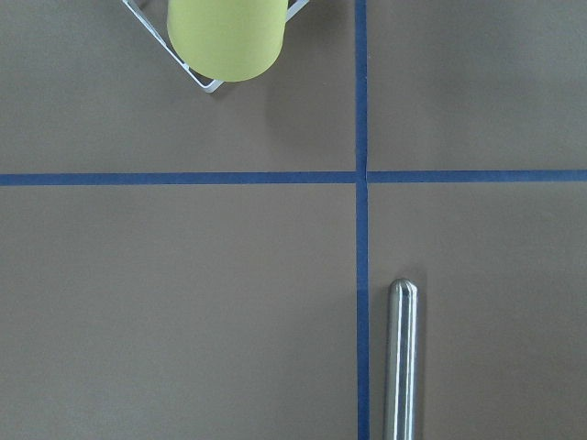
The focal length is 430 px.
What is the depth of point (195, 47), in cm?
25.6
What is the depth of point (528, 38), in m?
0.36
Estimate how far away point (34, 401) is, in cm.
35.9
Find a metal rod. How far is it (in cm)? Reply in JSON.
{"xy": [402, 329], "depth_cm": 35.3}
